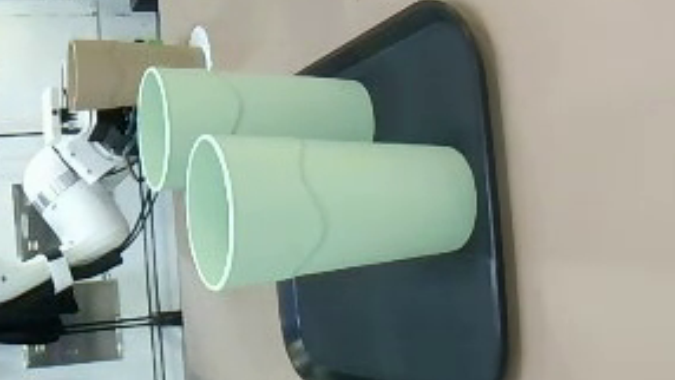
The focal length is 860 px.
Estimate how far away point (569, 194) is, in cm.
41.7
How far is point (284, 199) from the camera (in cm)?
44.6
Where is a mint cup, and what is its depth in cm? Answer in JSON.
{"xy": [279, 206], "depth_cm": 44.5}
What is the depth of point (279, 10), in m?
0.756
